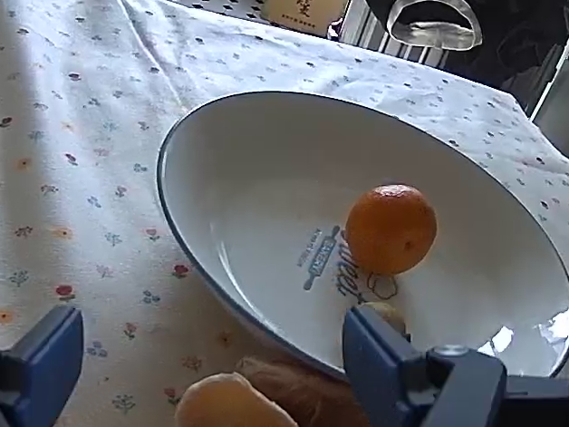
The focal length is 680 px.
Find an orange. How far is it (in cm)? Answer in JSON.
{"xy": [391, 227], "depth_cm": 30.2}
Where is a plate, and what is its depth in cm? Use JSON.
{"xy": [260, 178], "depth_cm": 33.9}
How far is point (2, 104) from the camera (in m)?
0.349
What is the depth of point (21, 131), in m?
0.329
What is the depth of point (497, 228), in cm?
34.1
